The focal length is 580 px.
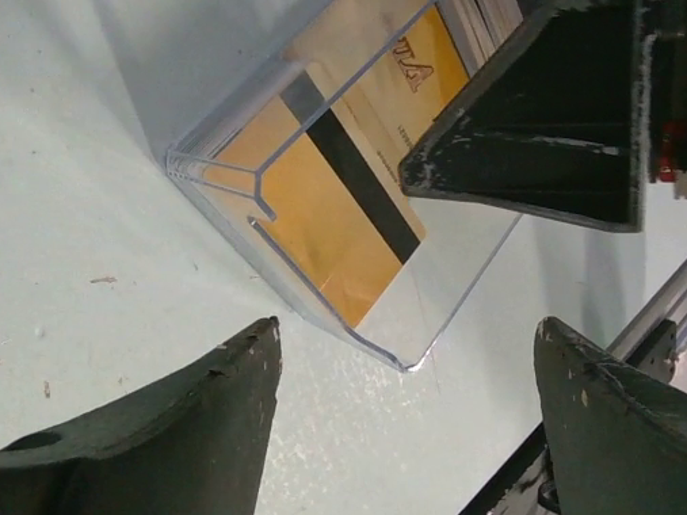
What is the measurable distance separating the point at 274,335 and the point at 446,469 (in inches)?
9.10

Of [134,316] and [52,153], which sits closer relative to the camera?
[52,153]

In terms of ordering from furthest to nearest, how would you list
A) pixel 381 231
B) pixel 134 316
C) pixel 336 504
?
pixel 336 504, pixel 381 231, pixel 134 316

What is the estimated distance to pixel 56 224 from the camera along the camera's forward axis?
182mm

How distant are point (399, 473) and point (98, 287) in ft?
0.621

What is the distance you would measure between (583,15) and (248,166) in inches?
4.09

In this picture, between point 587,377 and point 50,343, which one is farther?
point 50,343

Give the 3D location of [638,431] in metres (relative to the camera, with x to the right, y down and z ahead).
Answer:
(0.041, 0.024, 0.077)

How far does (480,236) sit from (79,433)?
0.255 m

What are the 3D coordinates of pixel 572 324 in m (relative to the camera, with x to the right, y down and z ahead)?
(0.162, 0.048, 0.397)

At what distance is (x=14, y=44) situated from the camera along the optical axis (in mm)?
167

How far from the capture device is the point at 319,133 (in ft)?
0.650

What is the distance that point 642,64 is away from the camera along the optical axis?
131 millimetres

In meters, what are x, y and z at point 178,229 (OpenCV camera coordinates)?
(-0.055, -0.009, 0.206)

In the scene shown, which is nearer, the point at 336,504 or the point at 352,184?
the point at 352,184

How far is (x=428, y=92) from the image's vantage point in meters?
0.253

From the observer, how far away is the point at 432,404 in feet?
1.031

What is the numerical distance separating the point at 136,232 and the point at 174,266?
18mm

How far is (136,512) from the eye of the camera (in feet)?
0.249

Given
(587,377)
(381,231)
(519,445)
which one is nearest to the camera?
(587,377)

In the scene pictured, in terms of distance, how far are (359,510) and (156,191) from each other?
0.626ft

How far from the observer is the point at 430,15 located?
0.243 m

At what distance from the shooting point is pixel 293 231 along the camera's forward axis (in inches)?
7.86
